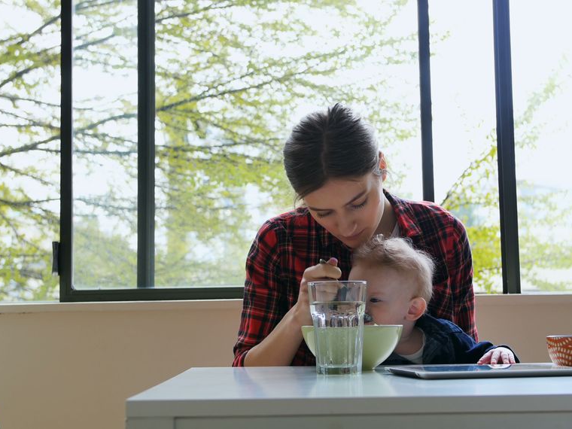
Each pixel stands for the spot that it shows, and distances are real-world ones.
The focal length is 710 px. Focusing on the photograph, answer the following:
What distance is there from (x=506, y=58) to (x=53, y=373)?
1.97m

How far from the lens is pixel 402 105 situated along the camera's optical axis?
8.83 feet

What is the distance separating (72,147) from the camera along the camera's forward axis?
2.73m

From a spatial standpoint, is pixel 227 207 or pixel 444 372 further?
pixel 227 207

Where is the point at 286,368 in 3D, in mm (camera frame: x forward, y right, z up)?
(1241, 1, -268)

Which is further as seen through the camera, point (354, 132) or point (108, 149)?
point (108, 149)

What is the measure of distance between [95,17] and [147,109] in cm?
43

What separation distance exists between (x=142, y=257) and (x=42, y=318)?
42 centimetres

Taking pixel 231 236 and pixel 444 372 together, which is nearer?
pixel 444 372

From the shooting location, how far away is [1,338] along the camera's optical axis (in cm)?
251

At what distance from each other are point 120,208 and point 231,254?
46cm

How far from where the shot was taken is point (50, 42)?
9.46ft

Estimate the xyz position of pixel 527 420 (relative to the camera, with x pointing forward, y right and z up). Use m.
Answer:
(0.75, 0.26, -0.22)

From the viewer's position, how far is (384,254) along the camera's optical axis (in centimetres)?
154

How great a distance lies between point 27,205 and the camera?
9.27 feet

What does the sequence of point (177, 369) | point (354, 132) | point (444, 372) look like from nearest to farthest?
point (444, 372), point (354, 132), point (177, 369)

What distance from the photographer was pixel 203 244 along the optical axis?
8.92ft

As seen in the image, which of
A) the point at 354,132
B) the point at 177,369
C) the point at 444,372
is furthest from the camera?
the point at 177,369

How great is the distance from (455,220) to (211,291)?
3.60ft

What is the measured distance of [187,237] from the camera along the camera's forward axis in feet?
8.95

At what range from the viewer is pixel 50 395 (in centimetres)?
247

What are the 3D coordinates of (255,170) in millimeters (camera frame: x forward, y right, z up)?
(2741, -116, 169)

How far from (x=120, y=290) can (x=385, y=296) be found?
1413 millimetres
